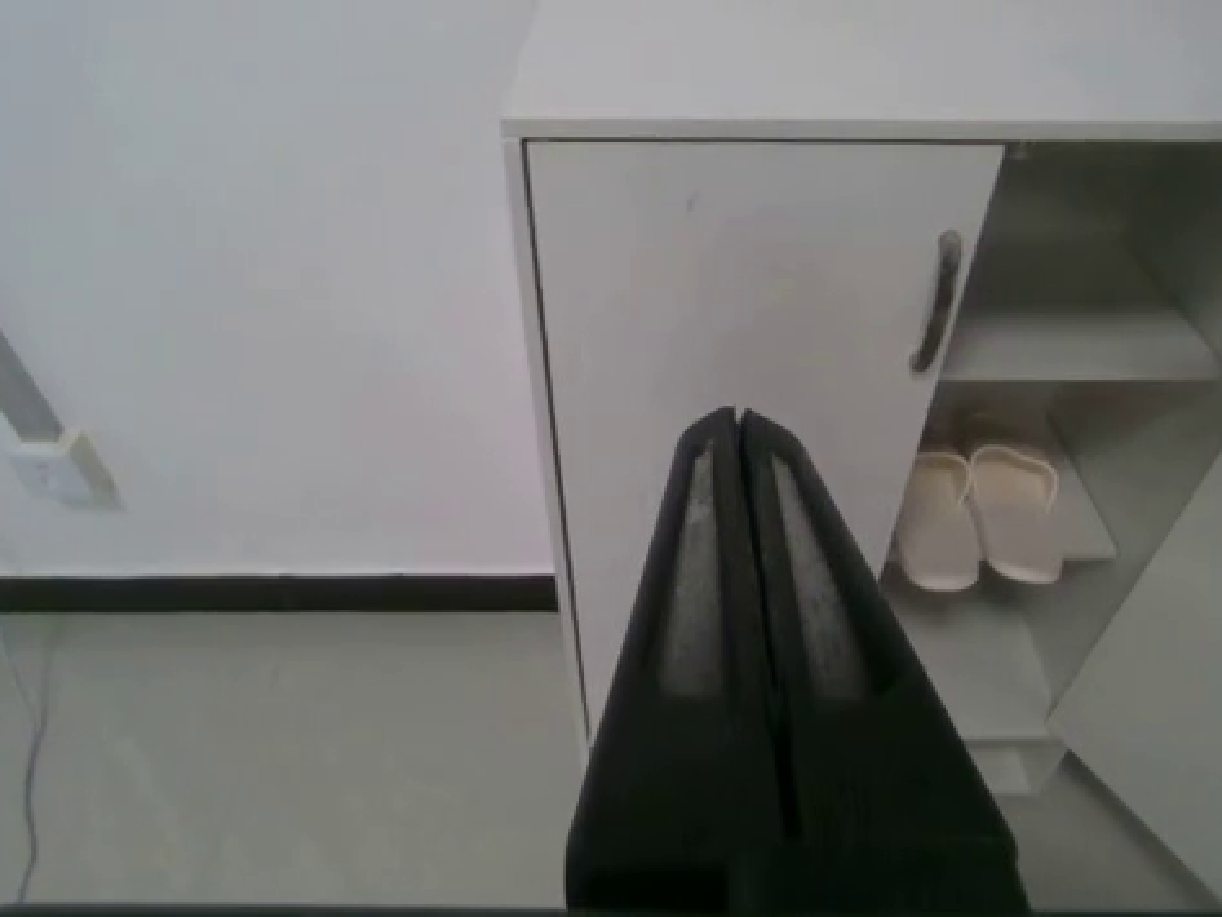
grip width for the white slippers at (990, 507):
70 millimeters
the white slippers at (990, 507) z distance from camera:
736 millimeters
